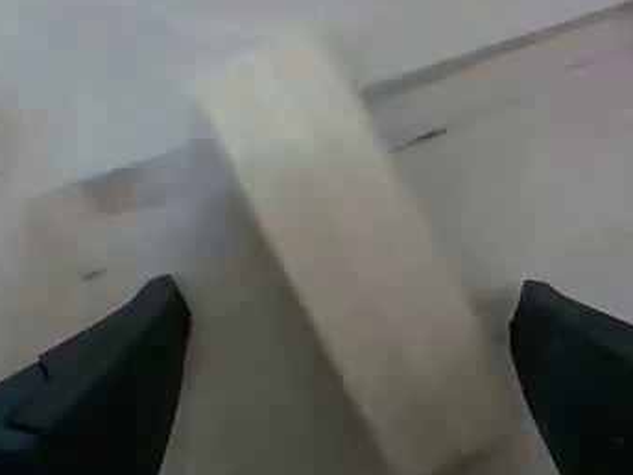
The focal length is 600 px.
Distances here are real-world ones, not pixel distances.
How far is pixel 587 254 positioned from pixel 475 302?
24 mm

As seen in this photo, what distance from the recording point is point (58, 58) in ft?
0.35

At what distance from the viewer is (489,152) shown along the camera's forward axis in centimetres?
11.5

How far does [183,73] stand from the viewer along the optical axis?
0.355 ft

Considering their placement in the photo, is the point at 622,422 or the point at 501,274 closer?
the point at 622,422

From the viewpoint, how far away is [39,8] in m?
0.10

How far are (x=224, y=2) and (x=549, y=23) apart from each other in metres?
0.06

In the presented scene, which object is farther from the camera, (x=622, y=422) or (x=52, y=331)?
(x=52, y=331)

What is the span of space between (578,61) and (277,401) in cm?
8.7

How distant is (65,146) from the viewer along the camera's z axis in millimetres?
106

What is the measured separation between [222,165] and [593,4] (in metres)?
0.08

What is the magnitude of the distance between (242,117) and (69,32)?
3.9 cm

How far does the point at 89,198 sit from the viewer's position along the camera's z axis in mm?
106

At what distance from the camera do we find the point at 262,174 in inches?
3.75

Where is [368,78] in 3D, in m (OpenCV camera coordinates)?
(0.010, -0.030, 0.112)

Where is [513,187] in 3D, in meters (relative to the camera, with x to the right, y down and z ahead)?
(0.038, -0.010, 0.116)

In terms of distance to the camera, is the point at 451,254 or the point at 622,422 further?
the point at 451,254

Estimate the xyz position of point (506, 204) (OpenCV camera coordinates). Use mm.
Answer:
(36, -6, 116)

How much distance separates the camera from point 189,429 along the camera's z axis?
108 millimetres

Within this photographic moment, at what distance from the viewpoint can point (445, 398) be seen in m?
0.10
